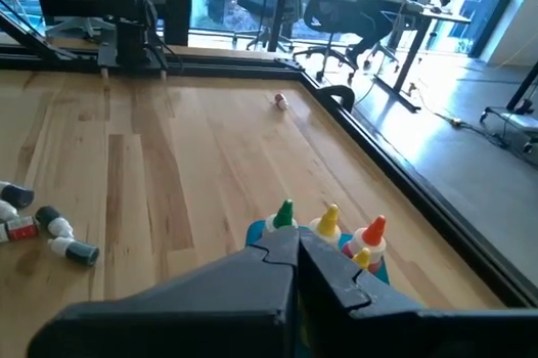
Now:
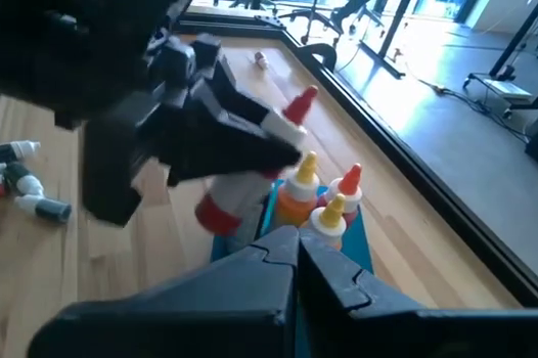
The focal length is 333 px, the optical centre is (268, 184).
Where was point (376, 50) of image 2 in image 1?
[391, 85]
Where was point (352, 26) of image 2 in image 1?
[366, 61]
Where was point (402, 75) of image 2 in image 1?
[417, 108]
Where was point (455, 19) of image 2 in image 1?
[469, 54]
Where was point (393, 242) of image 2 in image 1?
[416, 290]
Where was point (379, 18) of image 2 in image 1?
[394, 54]
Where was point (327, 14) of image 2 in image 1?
[342, 51]
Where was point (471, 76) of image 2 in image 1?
[487, 110]
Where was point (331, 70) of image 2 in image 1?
[349, 110]
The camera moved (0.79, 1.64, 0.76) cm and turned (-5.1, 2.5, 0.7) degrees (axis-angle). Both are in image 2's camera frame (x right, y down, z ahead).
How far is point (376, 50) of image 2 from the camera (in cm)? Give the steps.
Same point in image 1: (391, 85)
Lens distortion: small
With the camera's turn undone = (391, 85) rotated by (5.1, -2.5, -0.7) degrees = (377, 52)
Parallax in y = 52 - 50 = 2 px, too small to triangulate
Depth by eye ≈ 338.7 cm
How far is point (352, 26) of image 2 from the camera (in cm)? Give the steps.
Same point in image 1: (366, 61)
Lens distortion: small
With the camera's turn undone = (366, 61) rotated by (5.1, -2.5, -0.7) degrees = (352, 27)
Parallax in y = 27 - 26 = 1 px, too small to triangulate
Depth by eye ≈ 349.4 cm
